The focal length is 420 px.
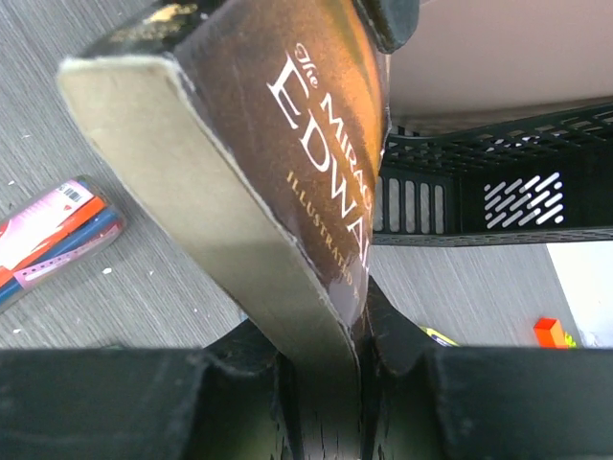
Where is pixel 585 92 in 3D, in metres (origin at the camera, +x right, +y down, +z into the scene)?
(0.191, -0.094, 0.267)

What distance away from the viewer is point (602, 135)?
31.7 cm

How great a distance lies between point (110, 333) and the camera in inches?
12.02

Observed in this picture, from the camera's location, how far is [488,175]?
1.462 ft

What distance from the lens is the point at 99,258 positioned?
12.04 inches

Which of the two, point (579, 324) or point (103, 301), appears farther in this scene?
point (579, 324)

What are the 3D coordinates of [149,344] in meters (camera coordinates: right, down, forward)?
(-0.116, 0.085, 0.318)

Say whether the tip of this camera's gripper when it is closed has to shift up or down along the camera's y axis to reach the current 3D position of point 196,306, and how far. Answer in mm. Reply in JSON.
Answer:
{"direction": "down", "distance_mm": 43}

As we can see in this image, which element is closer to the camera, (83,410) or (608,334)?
(83,410)

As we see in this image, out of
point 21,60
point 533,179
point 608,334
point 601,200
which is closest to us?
point 21,60

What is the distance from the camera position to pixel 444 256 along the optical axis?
48.5 cm

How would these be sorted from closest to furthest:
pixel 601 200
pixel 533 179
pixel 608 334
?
pixel 601 200 < pixel 533 179 < pixel 608 334

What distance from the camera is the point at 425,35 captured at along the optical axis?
0.256m

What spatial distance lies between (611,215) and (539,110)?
11.8 centimetres

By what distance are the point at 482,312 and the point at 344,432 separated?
47.4cm

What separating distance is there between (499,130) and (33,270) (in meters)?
0.335

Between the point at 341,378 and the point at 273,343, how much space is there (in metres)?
0.016

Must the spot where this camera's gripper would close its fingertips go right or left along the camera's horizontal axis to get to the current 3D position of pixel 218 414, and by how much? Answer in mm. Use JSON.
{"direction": "left", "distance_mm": 18}

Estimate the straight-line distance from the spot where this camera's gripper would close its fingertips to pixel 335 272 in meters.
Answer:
0.080

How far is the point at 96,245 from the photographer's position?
0.274m

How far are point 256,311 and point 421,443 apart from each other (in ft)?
0.123

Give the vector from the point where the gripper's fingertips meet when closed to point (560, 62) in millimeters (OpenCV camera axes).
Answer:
(150, -122, 96)

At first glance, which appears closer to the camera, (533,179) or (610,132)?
(610,132)

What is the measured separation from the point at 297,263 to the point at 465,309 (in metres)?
0.488

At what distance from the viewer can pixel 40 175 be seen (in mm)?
292

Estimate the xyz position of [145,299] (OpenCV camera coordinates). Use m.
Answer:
(-0.119, 0.052, 0.318)

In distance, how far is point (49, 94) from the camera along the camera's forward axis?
297mm
